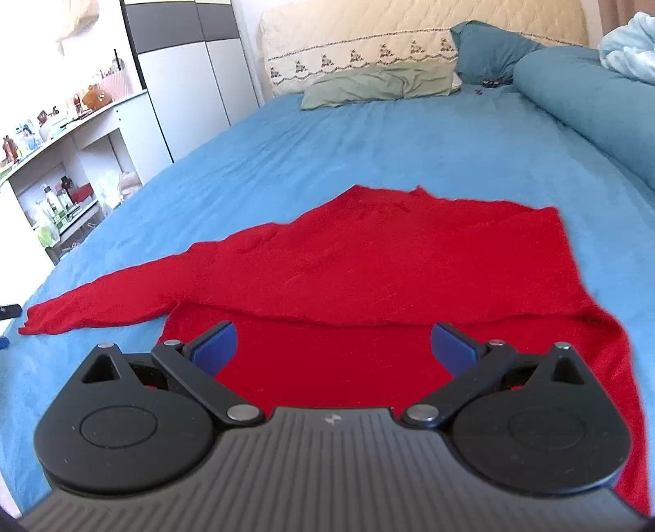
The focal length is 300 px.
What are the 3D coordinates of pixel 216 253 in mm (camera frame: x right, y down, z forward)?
(-170, -17, 424)

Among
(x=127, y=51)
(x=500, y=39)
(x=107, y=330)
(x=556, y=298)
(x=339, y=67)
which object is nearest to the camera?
(x=556, y=298)

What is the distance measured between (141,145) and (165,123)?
17.5 centimetres

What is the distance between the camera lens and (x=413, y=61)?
120.6cm

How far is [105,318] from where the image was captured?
349mm

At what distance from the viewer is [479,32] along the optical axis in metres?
1.002

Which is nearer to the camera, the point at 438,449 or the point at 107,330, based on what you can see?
the point at 438,449

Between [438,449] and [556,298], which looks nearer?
[438,449]

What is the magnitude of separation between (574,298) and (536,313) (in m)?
0.054

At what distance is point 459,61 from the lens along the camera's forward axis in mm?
1100

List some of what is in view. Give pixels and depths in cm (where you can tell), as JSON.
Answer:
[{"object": "blue bed", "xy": [369, 143]}, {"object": "red long-sleeved sweater", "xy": [409, 266], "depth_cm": 31.5}, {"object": "wardrobe", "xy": [193, 70], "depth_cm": 108.7}, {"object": "cream headboard", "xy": [369, 45], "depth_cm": 122.9}, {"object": "rolled teal duvet", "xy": [594, 107]}]

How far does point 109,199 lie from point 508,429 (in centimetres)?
140.8

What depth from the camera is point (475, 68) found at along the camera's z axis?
1.057 metres

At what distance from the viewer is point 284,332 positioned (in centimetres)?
28.1

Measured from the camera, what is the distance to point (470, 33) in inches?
40.41

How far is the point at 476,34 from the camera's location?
3.310 feet

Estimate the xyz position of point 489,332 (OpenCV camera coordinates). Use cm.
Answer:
(13.2, 5.7, 23.0)

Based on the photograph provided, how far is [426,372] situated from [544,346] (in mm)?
108
